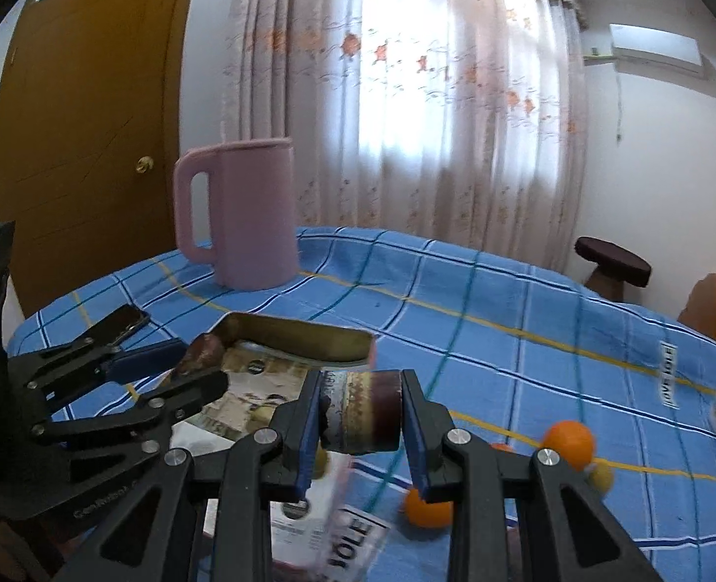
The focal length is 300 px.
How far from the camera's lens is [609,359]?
270 mm

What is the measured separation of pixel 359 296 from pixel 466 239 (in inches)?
45.74

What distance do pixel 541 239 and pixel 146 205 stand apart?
2.211 m

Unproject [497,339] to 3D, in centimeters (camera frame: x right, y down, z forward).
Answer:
(16.2, 5.6, 32.4)

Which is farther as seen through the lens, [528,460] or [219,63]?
[219,63]

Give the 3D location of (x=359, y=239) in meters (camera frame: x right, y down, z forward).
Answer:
(0.002, -0.081, 0.476)

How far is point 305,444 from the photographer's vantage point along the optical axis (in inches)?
3.02

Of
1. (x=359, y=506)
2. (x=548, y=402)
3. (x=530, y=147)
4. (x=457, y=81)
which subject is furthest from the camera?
(x=530, y=147)

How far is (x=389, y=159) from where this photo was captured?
1179mm

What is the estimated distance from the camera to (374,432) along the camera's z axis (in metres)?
0.098

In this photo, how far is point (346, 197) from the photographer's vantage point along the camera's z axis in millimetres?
1087

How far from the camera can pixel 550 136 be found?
1513 millimetres

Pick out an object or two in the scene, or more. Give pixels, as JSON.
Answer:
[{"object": "small yellow-green fruit", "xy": [600, 476]}]

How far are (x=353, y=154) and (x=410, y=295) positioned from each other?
81.0 cm

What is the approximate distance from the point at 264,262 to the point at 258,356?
0.572ft

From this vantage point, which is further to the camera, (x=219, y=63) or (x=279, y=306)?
(x=219, y=63)

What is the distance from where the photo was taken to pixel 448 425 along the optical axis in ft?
0.277

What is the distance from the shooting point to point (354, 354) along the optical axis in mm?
276
